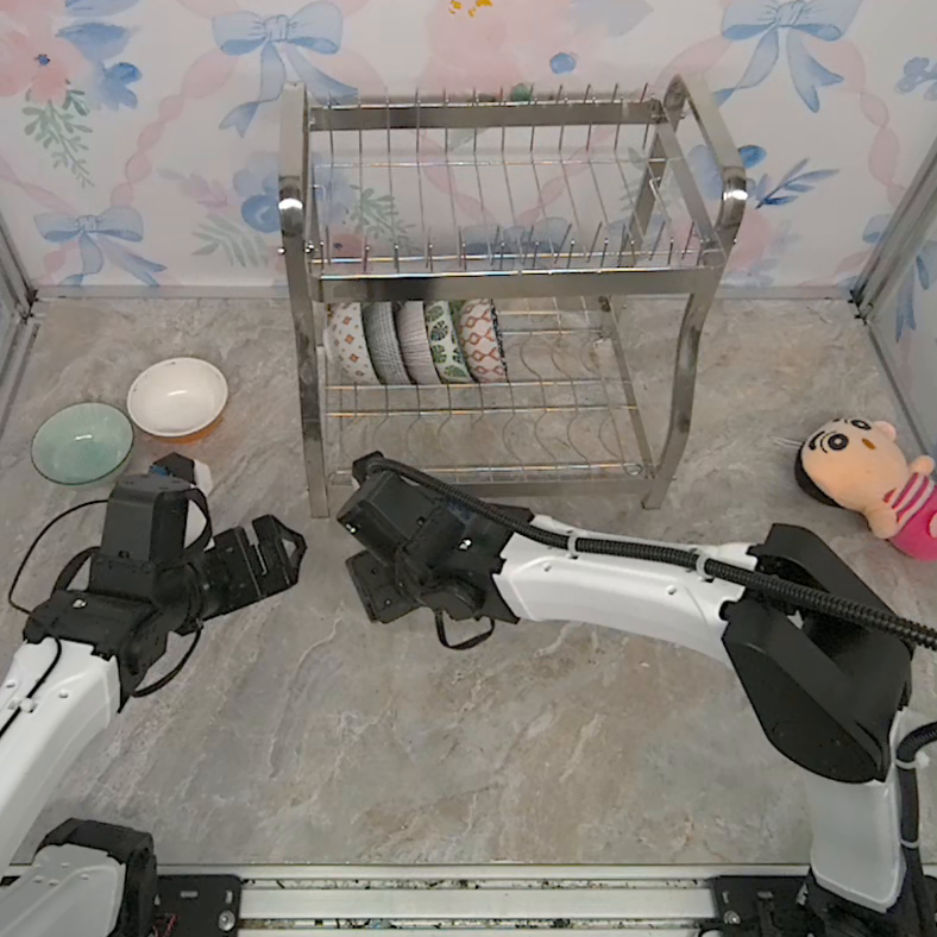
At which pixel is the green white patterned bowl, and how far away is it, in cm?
(347, 326), 102.2 cm
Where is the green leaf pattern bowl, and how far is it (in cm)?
(445, 346), 102.0 cm
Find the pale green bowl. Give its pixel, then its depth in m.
(77, 444), 1.040 m
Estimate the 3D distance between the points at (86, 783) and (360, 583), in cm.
31.6
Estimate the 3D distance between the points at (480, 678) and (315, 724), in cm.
17.0
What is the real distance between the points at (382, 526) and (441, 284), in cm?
38.5
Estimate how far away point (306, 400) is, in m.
0.888
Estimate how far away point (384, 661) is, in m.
0.904
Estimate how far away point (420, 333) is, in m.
1.021
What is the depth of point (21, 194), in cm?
114.2
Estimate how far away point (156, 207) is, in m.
1.157
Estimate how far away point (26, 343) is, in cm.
120.1
